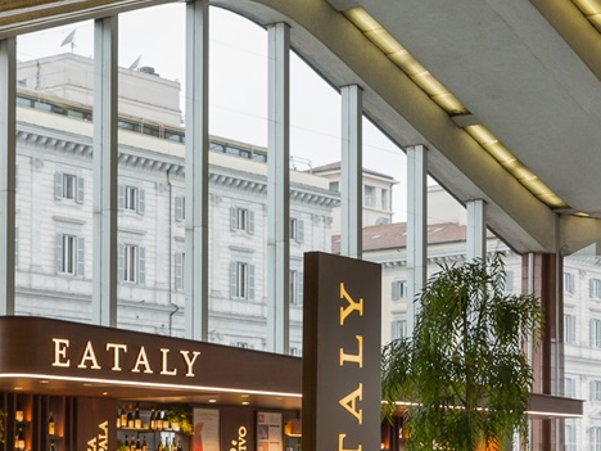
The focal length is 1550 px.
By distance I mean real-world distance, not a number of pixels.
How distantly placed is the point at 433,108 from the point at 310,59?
2.49 metres

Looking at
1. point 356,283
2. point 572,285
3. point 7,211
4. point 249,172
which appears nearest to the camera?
point 356,283

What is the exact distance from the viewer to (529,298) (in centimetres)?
1785

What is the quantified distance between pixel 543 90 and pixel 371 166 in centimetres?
273

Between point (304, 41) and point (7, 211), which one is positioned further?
point (304, 41)

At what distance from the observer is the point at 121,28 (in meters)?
18.2

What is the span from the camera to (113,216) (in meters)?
17.6

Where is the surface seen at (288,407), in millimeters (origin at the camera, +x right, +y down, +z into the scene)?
(-144, 2168, 18347)

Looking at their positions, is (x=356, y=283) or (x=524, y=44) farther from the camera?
(x=524, y=44)

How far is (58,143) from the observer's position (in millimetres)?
17196

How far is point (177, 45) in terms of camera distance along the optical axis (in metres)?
19.0

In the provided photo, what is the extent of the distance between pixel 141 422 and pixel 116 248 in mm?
2123

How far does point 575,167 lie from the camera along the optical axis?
23986mm

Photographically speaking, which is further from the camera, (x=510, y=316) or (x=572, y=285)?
(x=572, y=285)

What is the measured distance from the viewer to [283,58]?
20.8 m

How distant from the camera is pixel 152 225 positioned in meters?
18.3

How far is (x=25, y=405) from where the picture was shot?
1530 centimetres

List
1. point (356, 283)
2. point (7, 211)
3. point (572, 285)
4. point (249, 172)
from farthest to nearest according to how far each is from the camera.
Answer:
point (572, 285) > point (249, 172) > point (7, 211) > point (356, 283)

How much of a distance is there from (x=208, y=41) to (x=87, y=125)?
2507 mm

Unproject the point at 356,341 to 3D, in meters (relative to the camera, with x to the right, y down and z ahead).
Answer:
(0.26, 0.53, 7.08)

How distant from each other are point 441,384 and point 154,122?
4.79 m

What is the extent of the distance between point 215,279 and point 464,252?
6.33m

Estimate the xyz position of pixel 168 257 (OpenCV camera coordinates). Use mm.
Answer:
(-1560, 384, 18486)
